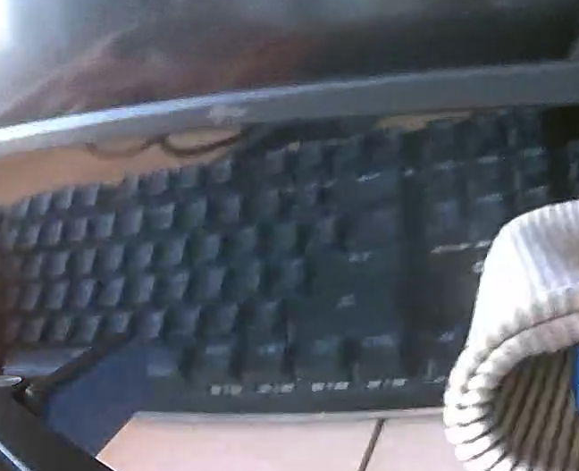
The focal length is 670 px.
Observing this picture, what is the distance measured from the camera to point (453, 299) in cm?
26.0

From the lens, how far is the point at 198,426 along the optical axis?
301 mm

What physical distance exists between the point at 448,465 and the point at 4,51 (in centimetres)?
32.5

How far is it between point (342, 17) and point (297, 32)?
0.077 feet

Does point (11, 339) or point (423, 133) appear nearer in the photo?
point (423, 133)

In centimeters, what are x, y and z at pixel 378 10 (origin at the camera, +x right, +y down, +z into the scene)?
(3.5, -9.0, 25.5)

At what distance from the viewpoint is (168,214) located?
1.116 ft

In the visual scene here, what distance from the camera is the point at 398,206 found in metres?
0.290

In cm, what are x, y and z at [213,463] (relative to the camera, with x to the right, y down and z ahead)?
(-3.4, 10.0, 28.3)

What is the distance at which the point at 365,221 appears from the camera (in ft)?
0.962

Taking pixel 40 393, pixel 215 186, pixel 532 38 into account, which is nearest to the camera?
pixel 40 393

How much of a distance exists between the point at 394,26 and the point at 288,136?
0.323ft

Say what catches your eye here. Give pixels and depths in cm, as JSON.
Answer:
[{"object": "black keyboard", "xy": [319, 241], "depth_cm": 29.7}]

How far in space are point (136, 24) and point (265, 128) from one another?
0.284ft

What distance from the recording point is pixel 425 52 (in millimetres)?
258

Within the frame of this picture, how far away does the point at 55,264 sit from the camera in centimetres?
35.7

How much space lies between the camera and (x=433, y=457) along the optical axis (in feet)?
0.809

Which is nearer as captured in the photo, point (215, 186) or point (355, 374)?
point (355, 374)
